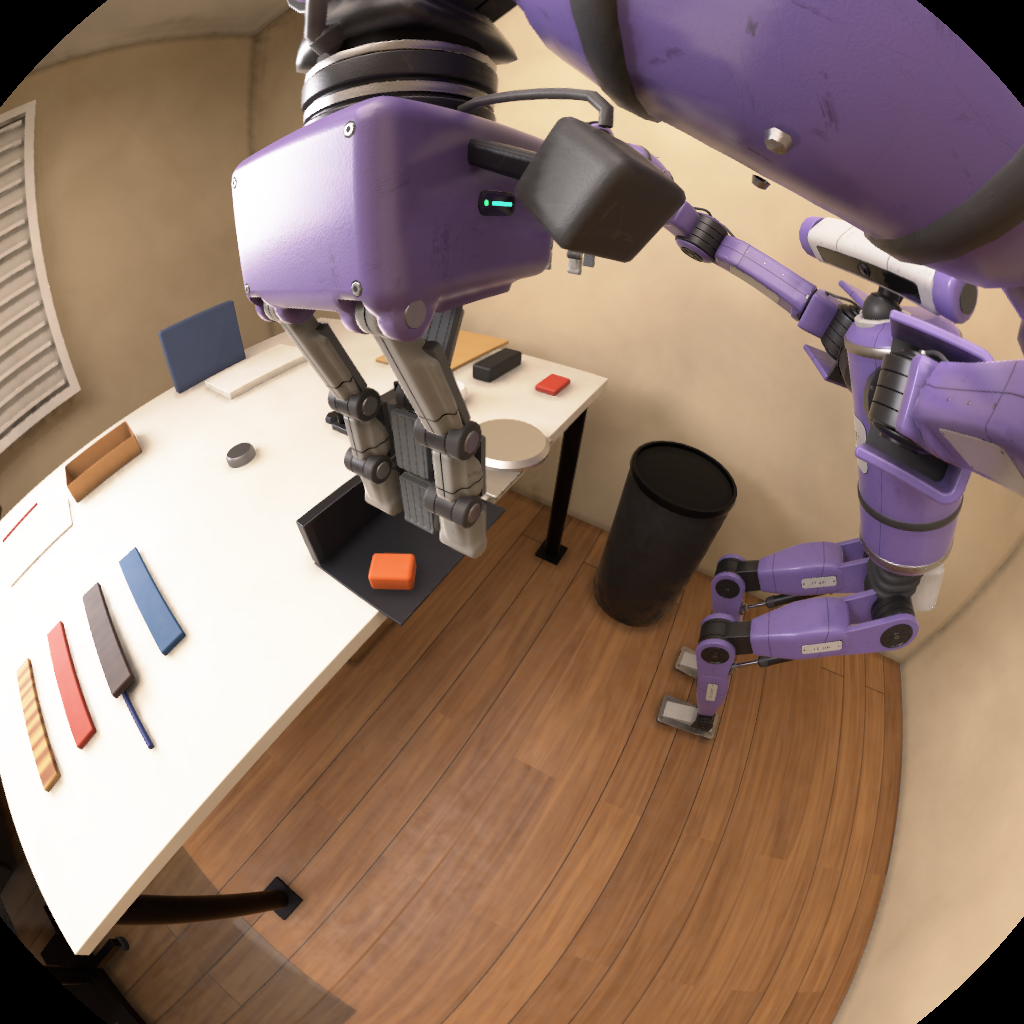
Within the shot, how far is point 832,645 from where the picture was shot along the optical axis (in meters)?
0.568

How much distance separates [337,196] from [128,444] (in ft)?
3.821

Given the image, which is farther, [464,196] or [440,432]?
[440,432]

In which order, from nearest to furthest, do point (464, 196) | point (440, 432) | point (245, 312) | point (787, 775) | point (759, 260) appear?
point (464, 196) < point (440, 432) < point (759, 260) < point (787, 775) < point (245, 312)

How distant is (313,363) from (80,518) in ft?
3.472

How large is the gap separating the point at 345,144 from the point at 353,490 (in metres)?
0.518

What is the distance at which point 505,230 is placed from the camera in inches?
3.85

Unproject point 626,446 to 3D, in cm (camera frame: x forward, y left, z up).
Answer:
(137.2, -41.5, 23.7)

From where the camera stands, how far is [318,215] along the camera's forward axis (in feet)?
0.219

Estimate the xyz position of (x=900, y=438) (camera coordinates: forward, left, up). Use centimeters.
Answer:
(27.8, -43.0, 8.1)

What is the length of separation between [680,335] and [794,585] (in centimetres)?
77.8

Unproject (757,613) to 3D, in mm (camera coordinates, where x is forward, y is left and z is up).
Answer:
(1359, -1005, -416)

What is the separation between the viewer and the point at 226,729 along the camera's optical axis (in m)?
0.335

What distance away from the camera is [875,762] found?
32.09 inches

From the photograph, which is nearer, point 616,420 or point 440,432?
point 440,432

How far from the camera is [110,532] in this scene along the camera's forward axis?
525mm

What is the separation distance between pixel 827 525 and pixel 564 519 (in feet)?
3.219

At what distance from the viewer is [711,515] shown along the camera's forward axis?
0.924 meters

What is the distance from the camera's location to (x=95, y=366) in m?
1.111

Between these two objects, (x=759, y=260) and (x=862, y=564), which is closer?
(x=759, y=260)

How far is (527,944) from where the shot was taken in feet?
1.838

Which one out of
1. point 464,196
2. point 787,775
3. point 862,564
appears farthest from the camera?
point 787,775

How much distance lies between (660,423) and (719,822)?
1308 mm
